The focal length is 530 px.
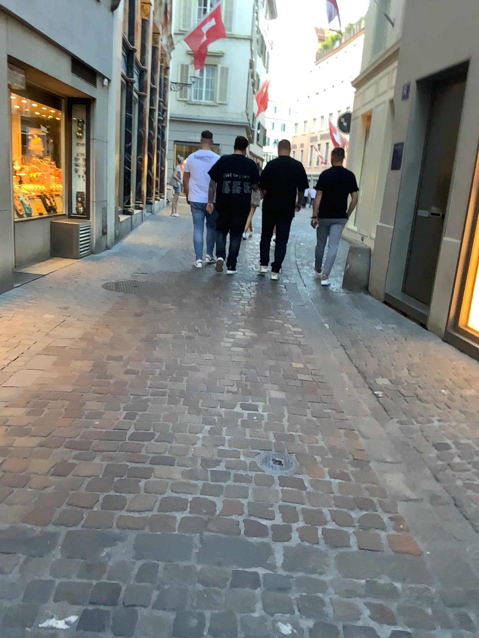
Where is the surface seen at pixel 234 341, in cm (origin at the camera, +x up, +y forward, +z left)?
(-23, 419, 3)

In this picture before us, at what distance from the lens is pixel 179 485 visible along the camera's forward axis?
2.21m

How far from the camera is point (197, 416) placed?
288cm

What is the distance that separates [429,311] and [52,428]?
11.4ft

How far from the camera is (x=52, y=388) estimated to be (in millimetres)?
3094

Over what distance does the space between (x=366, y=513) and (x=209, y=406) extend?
113 cm

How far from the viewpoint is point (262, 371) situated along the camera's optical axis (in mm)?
3592

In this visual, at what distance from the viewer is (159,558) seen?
5.87 feet

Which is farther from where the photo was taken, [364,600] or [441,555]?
[441,555]

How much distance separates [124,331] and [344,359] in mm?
1748

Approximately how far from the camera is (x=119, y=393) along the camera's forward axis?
3.07 metres

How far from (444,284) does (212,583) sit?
362cm

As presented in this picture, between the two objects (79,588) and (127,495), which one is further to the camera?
(127,495)

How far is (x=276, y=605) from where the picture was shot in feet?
5.31

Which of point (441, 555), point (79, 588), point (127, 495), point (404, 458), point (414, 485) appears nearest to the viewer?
point (79, 588)

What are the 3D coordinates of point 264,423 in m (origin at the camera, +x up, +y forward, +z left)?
(-0.60, 2.86, -0.14)

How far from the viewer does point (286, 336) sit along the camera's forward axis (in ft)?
14.6

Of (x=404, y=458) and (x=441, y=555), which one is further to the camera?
(x=404, y=458)

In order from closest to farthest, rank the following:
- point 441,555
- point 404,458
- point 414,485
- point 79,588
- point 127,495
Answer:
point 79,588 → point 441,555 → point 127,495 → point 414,485 → point 404,458

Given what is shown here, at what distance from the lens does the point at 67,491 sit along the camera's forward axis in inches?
83.6

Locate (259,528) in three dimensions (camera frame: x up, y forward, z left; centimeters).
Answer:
(-81, 199, -8)

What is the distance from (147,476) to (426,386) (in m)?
2.06

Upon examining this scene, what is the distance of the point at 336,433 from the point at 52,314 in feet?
9.71
